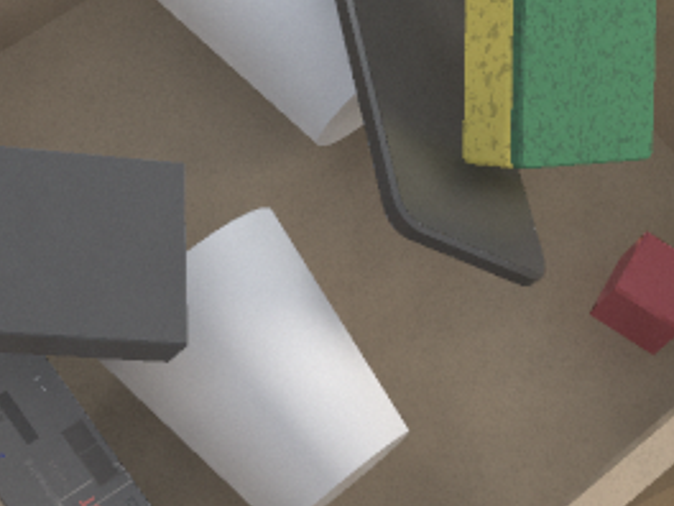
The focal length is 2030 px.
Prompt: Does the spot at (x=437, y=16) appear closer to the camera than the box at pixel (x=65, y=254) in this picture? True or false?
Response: False.

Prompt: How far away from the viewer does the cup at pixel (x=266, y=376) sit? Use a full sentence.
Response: The cup at pixel (x=266, y=376) lies at roughly 703 millimeters from the camera.

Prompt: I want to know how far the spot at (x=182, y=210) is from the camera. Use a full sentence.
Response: The range from the camera to the spot at (x=182, y=210) is 686 millimeters.

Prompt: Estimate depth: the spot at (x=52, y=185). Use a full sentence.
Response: In this image, the depth of the spot at (x=52, y=185) is roughly 671 millimeters.

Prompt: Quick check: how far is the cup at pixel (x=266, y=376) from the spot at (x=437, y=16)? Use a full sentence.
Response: The straight-line distance between the cup at pixel (x=266, y=376) and the spot at (x=437, y=16) is 161 millimeters.

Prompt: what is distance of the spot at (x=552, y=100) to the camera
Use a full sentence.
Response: The camera is separated from the spot at (x=552, y=100) by 709 millimeters.

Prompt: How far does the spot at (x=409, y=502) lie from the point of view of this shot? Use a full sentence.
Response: In camera coordinates, the spot at (x=409, y=502) has a depth of 779 millimeters.

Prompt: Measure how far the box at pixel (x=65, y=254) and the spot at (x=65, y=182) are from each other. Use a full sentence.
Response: The segment joining the box at pixel (x=65, y=254) and the spot at (x=65, y=182) has a length of 25 millimeters.

